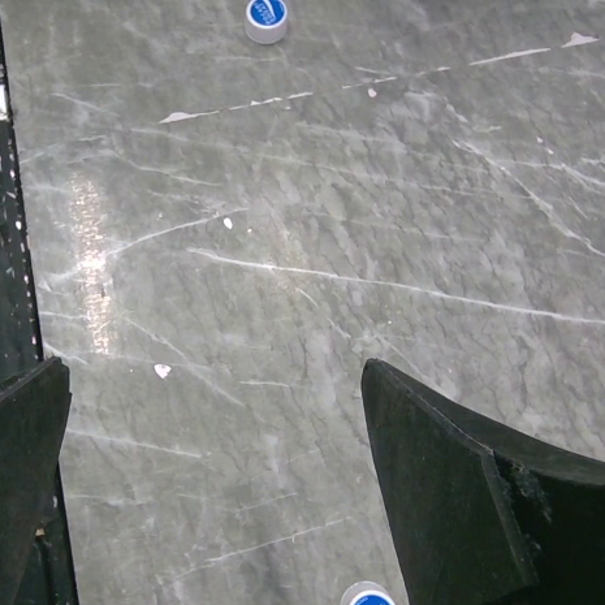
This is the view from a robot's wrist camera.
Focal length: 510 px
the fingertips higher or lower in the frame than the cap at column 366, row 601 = Higher.
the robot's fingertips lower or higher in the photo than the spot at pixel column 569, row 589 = Higher.
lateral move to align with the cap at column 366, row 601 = Right by 80 millimetres.
